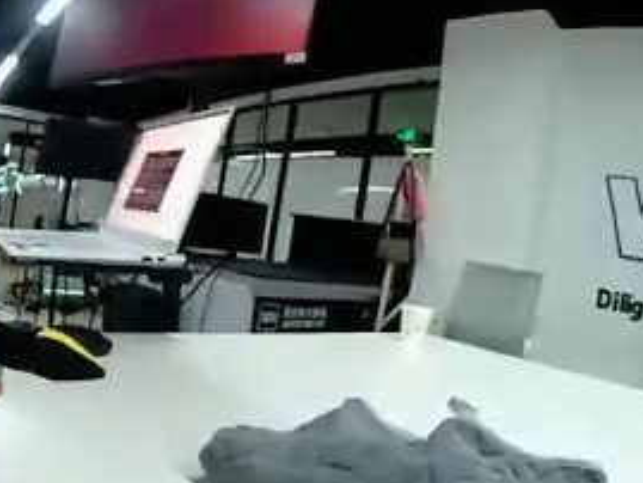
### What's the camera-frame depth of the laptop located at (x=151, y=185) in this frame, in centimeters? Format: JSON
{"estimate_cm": 83.7}

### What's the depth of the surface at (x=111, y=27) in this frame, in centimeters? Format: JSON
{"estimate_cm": 81.3}

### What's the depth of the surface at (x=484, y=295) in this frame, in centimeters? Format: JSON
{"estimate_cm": 253.9}

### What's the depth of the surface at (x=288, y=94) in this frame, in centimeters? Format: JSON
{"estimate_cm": 492.2}

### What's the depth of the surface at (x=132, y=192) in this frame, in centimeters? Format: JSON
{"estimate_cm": 88.7}

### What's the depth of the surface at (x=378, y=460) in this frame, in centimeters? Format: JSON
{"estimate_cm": 31.5}

